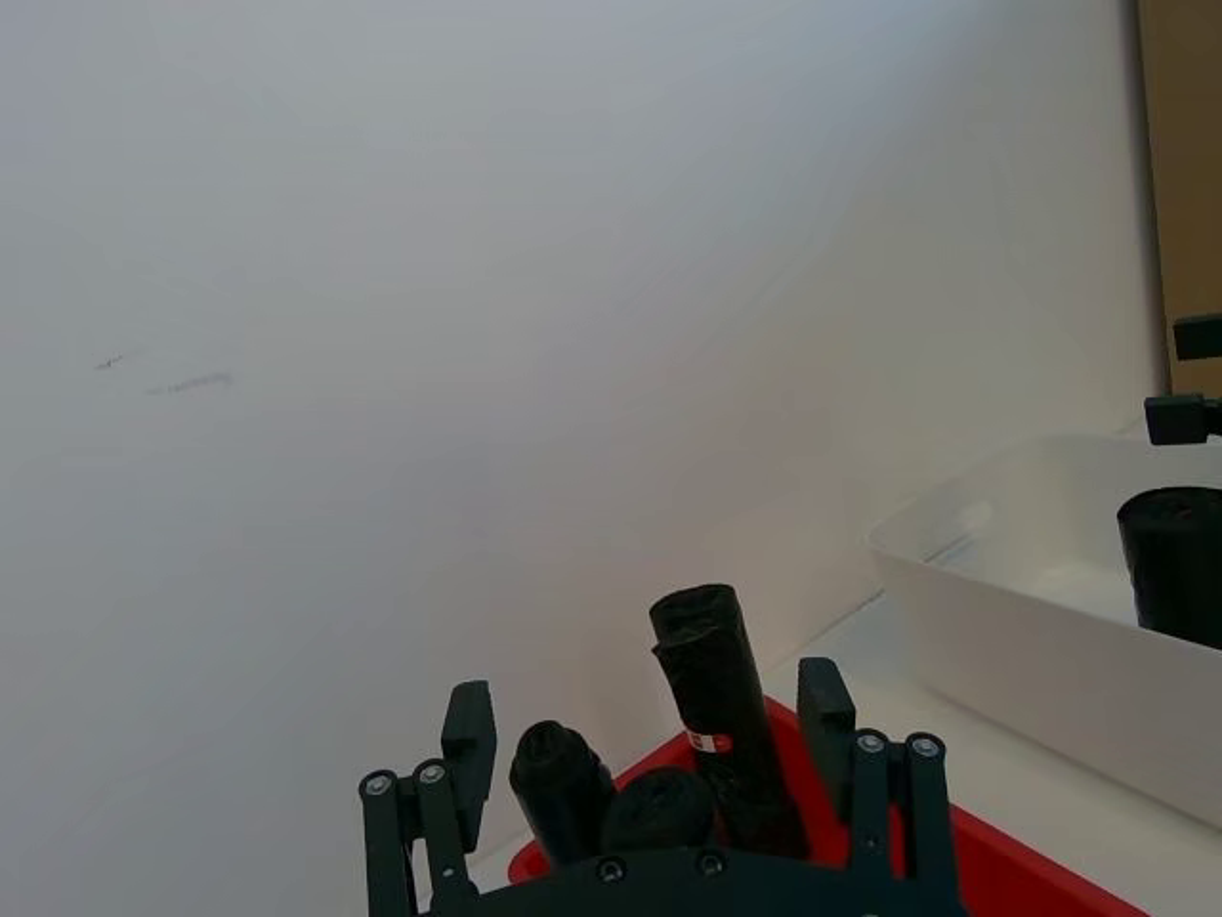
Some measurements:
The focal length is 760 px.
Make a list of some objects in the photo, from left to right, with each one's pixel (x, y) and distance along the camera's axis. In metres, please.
black plastic bag roll: [659, 809], 0.266 m
black plastic bag roll: [703, 650], 0.383 m
red plastic bin: [1001, 875], 0.318 m
white plastic bin: [1009, 579], 0.575 m

